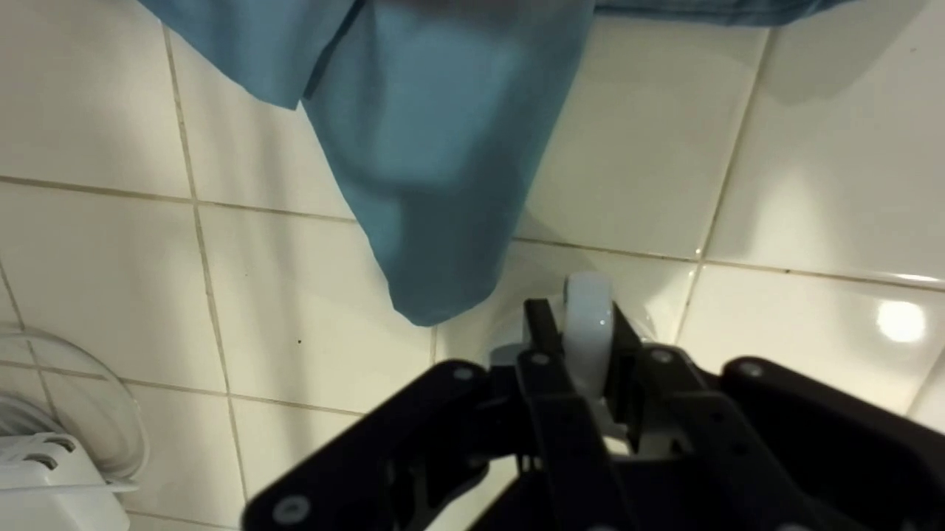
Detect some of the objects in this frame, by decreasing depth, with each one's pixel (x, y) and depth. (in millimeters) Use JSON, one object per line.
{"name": "white cable", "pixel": [17, 416], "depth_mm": 320}
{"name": "white power strip", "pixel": [49, 481], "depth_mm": 291}
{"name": "blue cloth", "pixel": [433, 120], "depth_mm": 193}

